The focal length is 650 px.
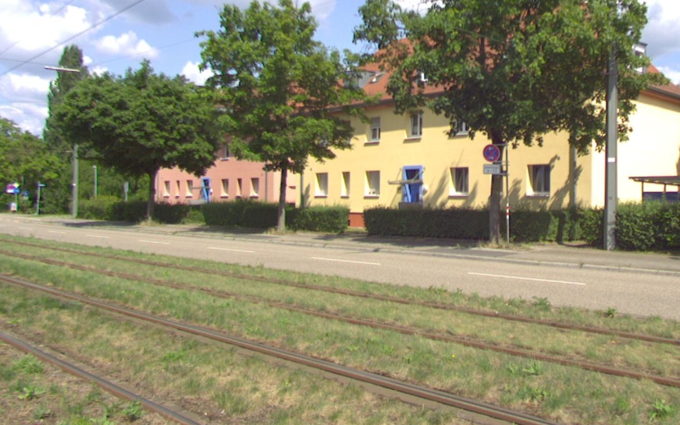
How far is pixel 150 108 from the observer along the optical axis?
40.3m

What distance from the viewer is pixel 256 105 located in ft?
99.4

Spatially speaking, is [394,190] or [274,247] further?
[394,190]

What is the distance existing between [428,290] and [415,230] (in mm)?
15481

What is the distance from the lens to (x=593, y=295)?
35.9 feet

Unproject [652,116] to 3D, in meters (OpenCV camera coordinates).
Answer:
(14.54, -4.33, 28.21)

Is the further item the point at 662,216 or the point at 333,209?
the point at 333,209

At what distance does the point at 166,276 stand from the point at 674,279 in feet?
37.0

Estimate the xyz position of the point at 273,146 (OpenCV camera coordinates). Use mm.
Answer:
(-3004, -3003, 30746)

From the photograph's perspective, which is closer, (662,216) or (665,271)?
(665,271)

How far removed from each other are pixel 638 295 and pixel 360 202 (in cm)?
2526

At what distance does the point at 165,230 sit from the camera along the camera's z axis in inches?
1708

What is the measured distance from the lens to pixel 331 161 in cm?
3426

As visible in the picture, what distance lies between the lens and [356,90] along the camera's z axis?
100 feet

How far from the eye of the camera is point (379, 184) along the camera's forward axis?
115 feet

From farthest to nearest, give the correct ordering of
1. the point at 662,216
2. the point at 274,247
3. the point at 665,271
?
1. the point at 274,247
2. the point at 662,216
3. the point at 665,271

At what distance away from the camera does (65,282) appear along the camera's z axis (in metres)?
12.7

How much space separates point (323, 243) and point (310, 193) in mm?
10609

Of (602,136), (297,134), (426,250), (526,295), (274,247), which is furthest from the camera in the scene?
(297,134)

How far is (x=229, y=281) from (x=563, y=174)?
17.6 meters

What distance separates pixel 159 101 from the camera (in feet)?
135

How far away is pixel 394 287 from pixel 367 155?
77.2 feet

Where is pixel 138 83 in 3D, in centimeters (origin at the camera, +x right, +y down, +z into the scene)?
(-1255, -797, 4295)
